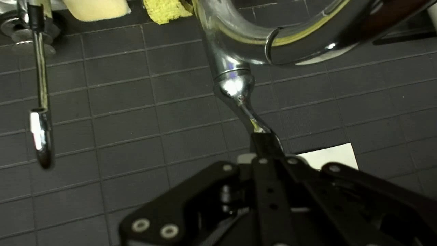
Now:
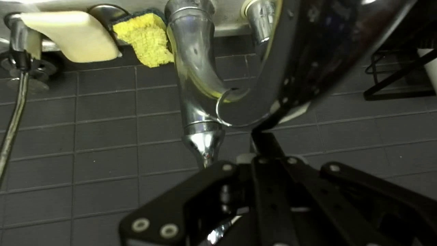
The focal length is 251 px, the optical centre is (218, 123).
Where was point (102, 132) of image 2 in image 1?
[117, 94]
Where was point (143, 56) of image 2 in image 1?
[154, 11]
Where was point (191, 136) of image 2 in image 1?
[223, 85]
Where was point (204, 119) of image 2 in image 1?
[235, 67]
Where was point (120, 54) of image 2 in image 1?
[129, 10]
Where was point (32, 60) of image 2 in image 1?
[45, 18]
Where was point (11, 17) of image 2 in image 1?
out of view
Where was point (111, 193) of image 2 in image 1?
[136, 153]
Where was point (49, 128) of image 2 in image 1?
[61, 95]
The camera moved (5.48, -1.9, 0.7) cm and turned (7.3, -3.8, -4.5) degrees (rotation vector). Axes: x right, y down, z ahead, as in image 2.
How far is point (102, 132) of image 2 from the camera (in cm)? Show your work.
In image 1: (117, 94)
Lens distortion: small
Corrected for the turn = (117, 94) rotated by (-7.3, 3.8, 4.5) degrees = (138, 119)
Parallax in x = 138 - 102 = 36 px
Pixels from centre = 138 - 218 = -80 px
Depth = (focal length * move right - pixels from centre * move ahead) / parallax = (251 * 5.48 - (-80) * 0.7) / 36 = (1375.48 - (-56)) / 36 = 1431.48 / 36 = 39.8 cm
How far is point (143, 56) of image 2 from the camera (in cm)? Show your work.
In image 1: (154, 11)
Lens distortion: small
Corrected for the turn = (154, 11) rotated by (-7.3, 3.8, 4.5) degrees = (181, 45)
Parallax in x = 181 - 143 = 38 px
Pixels from centre = 181 - 218 = -37 px
Depth = (focal length * move right - pixels from centre * move ahead) / parallax = (251 * 5.48 - (-37) * 0.7) / 38 = (1375.48 - (-25.9)) / 38 = 1401.38 / 38 = 36.9 cm
